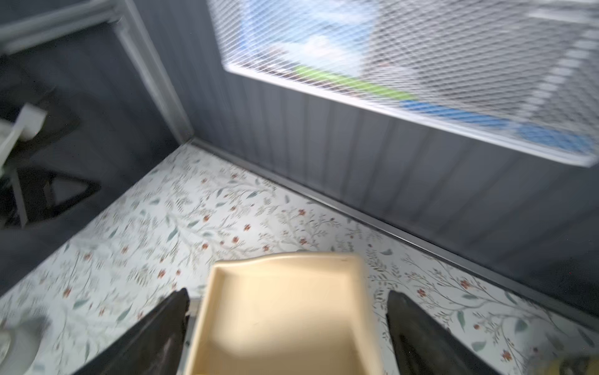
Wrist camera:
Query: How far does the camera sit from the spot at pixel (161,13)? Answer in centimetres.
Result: Looks like 48.3 cm.
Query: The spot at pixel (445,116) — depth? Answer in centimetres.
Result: The spot at pixel (445,116) sits about 20.4 cm away.
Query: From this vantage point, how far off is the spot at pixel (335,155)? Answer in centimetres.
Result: 49.8 cm or so.
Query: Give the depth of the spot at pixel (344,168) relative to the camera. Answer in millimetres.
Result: Approximately 508 mm.
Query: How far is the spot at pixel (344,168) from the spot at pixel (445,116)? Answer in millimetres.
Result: 306 mm
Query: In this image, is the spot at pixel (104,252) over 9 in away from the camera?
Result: yes
